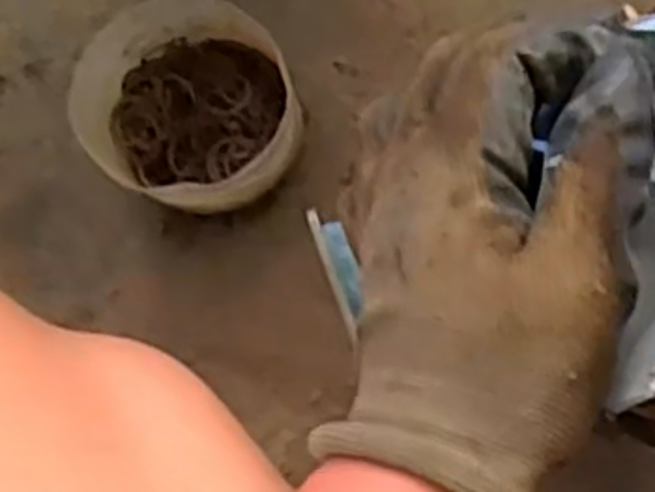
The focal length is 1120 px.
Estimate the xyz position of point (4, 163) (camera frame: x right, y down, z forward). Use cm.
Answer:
(-21.2, -5.4, 75.2)

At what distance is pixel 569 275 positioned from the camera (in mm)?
300

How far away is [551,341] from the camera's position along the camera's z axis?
0.979 ft

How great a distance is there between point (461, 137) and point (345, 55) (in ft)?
1.434

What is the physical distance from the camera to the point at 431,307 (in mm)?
312

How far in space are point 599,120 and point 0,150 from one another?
52.5 centimetres

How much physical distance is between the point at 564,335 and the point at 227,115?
0.438m

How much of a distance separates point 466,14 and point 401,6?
4.4 cm

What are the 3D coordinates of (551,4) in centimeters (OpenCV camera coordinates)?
(14.6, -15.8, 73.1)

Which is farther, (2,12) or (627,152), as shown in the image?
(2,12)

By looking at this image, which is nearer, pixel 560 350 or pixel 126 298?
pixel 560 350

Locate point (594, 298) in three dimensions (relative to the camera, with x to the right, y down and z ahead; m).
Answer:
(0.073, 0.014, 0.301)

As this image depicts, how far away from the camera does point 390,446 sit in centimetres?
31.0

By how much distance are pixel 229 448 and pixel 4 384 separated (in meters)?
0.079

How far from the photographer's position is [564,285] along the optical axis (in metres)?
0.300

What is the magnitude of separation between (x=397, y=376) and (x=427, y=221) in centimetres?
4.6

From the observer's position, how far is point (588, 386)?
30.8 centimetres

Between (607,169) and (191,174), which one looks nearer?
(607,169)

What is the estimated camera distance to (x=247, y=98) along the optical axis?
70.8 cm

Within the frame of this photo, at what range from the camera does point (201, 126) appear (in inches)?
27.46

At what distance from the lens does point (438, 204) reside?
321 mm
